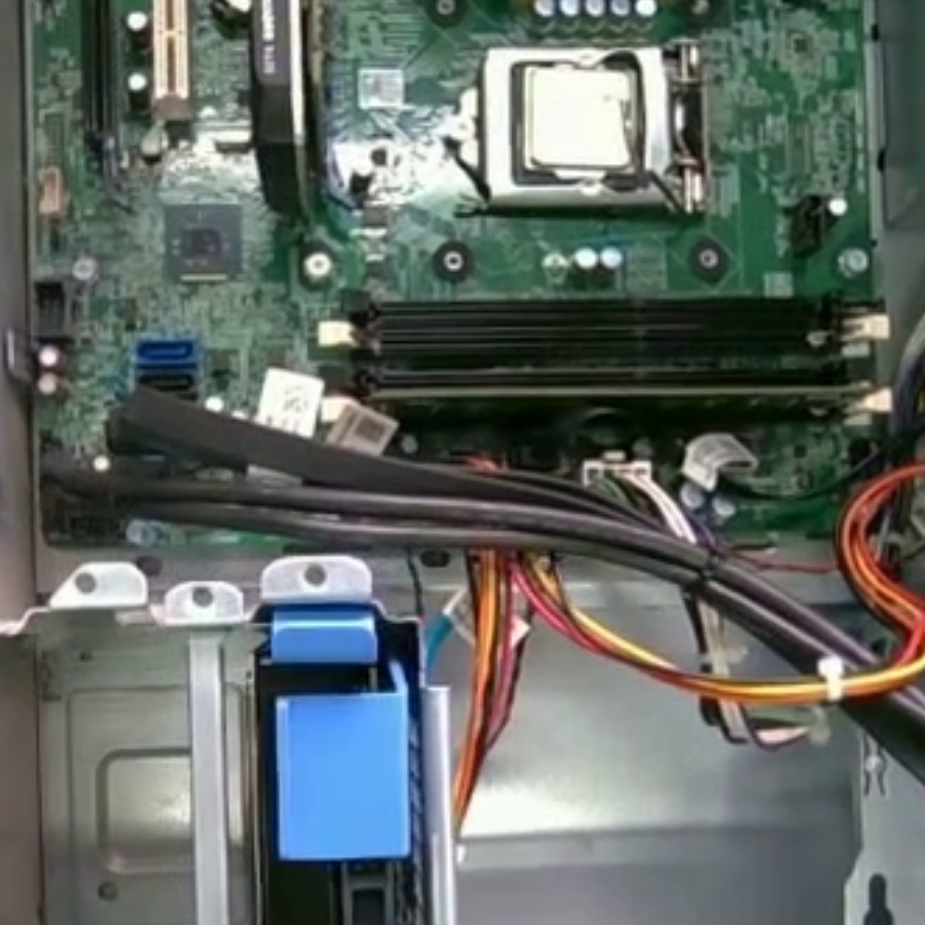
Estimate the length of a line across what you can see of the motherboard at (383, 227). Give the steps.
Real span ≈ 24.4 cm
Opposite edges: (32, 227), (870, 227)
Apparent span = 870 - 32 = 838 px
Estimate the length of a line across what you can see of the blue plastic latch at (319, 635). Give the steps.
Real span ≈ 1.6 cm
Opposite edges: (269, 635), (375, 635)
Apparent span = 375 - 269 = 106 px
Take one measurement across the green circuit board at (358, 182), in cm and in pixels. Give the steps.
Real span ≈ 24.5 cm
Opposite edges: (31, 195), (869, 162)
Apparent span = √((869 - 31)² + (195 - 162)²) = 839 px
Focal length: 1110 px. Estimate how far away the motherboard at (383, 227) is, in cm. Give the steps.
Depth = focal length × real span / apparent span = 1110 × 24.4 / 838 = 32.3 cm
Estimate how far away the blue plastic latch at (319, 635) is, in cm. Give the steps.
Depth = focal length × real span / apparent span = 1110 × 1.6 / 106 = 16.8 cm
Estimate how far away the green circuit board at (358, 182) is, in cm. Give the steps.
Depth = focal length × real span / apparent span = 1110 × 24.5 / 839 = 32.4 cm
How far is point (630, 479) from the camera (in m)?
0.29
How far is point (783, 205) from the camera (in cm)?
32.3
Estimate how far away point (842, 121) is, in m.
0.32
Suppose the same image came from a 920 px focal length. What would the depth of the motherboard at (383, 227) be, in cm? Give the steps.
Depth = focal length × real span / apparent span = 920 × 24.4 / 838 = 26.8 cm
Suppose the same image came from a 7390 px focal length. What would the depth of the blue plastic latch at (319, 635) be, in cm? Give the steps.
Depth = focal length × real span / apparent span = 7390 × 1.6 / 106 = 111.5 cm
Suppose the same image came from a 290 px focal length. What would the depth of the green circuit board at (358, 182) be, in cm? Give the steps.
Depth = focal length × real span / apparent span = 290 × 24.5 / 839 = 8.5 cm
